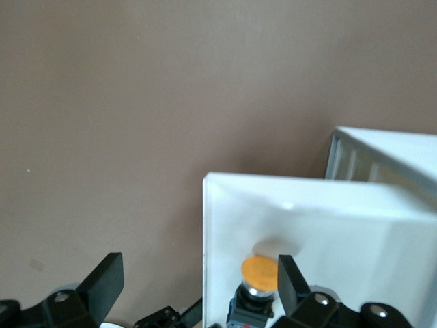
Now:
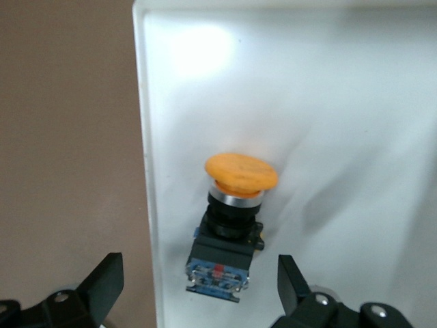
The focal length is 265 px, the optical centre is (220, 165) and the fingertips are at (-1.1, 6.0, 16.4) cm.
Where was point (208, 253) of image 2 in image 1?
[240, 318]
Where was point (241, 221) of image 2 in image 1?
[260, 302]
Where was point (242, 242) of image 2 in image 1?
[260, 312]
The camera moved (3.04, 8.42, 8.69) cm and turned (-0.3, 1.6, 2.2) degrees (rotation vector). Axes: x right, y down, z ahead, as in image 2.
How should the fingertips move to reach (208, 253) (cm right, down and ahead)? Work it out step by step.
In image 1: (240, 318)
Lens distortion: small
Without the rotation = (240, 318) rotated by (0.3, -1.6, -2.2) degrees = (238, 315)
Shift in y = 315 - 253 = 62 px
Pixels from centre = 315 - 165 = 150 px
Depth = (focal length * move down - pixels from centre * move ahead) / shift = (265 * 8.42 - 150 * 8.69) / 62 = (2231.3 - 1303.5) / 62 = 927.8 / 62 = 15.0 cm
Right of the camera = (x - centre x) * depth / focal length = (208 - 220) * 15.0 / 265 = -0.7 cm
Down from the camera = (y - centre y) * depth / focal length = (253 - 165) * 15.0 / 265 = 5.0 cm
From the fingertips = (right, down, depth) - fingertips = (-0.7, 5.0, 15.0) - (-1.1, 6.0, 16.4) = (0.4, -1.0, -1.4) cm
Is that point where the fingertips would close? maybe
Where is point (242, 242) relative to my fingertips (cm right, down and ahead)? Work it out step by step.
In image 1: (260, 312)
Lens distortion: small
Without the rotation = (260, 312) rotated by (0.3, -1.6, -2.2) degrees = (258, 308)
Shift in y = 308 - 242 = 66 px
Pixels from centre = 308 - 165 = 143 px
Depth = (focal length * move down - pixels from centre * move ahead) / shift = (265 * 8.42 - 143 * 8.69) / 66 = (2231.3 - 1242.67) / 66 = 988.63 / 66 = 15.0 cm
Right of the camera = (x - centre x) * depth / focal length = (242 - 220) * 15.0 / 265 = 1.2 cm
Down from the camera = (y - centre y) * depth / focal length = (242 - 165) * 15.0 / 265 = 4.4 cm
From the fingertips = (right, down, depth) - fingertips = (1.2, 4.4, 15.0) - (-1.1, 6.0, 16.4) = (2.3, -1.6, -1.4) cm
Is that point where the fingertips would close? maybe
